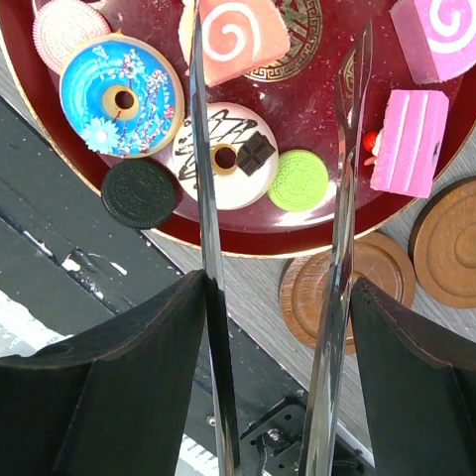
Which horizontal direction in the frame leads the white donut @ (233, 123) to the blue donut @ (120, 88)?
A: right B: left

B

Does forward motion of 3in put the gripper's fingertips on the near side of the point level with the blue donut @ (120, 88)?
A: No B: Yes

B

